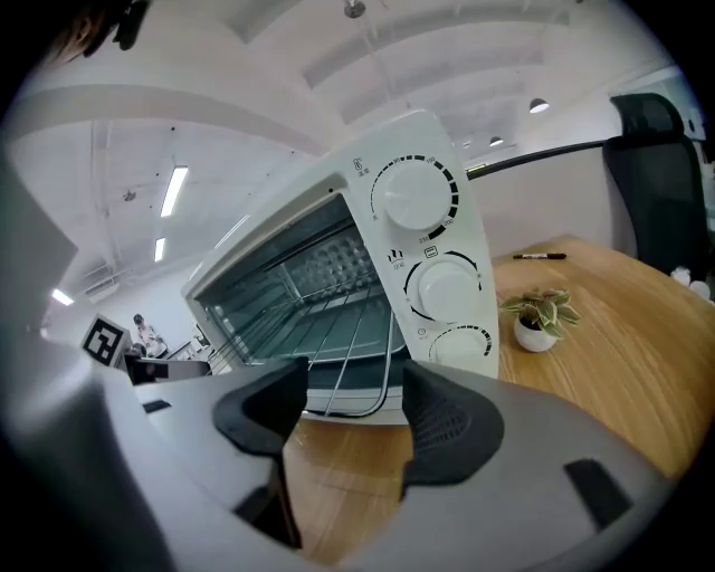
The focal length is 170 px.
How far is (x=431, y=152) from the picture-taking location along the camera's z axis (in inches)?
3.16

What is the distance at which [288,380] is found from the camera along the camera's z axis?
70 mm

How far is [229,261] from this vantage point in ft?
0.523

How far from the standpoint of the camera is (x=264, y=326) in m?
0.342

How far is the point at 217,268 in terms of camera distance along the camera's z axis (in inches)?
6.53

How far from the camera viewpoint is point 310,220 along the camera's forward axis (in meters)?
0.142

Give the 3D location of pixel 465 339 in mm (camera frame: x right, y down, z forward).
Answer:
(85, 47, 115)

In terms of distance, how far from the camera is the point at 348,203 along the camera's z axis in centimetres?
11.1

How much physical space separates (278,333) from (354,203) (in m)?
0.368

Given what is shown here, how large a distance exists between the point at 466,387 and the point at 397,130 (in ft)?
0.449

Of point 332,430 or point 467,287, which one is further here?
point 332,430

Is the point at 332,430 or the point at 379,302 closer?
the point at 332,430

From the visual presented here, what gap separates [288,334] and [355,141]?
1.271ft

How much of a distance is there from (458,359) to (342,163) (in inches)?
6.78

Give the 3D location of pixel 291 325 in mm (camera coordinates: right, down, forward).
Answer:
(-166, 117, 398)

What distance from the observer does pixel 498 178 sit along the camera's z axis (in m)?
0.328

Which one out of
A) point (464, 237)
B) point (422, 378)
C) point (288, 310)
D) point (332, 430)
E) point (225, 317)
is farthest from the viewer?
point (288, 310)

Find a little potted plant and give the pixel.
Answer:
(540, 317)
